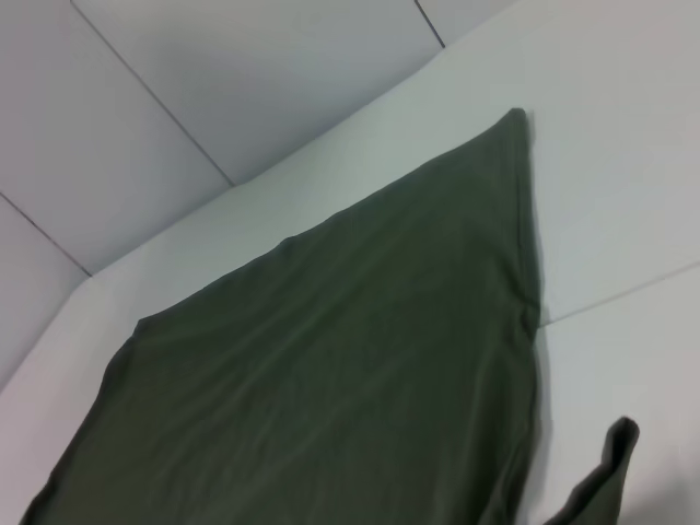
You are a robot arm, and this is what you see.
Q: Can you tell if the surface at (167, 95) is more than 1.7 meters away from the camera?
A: no
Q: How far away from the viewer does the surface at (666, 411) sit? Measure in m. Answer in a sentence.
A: Seen from the camera, the surface at (666, 411) lies at a depth of 0.299 meters.
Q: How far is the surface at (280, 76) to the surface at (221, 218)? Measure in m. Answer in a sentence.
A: The Euclidean distance from the surface at (280, 76) to the surface at (221, 218) measures 0.220 meters.
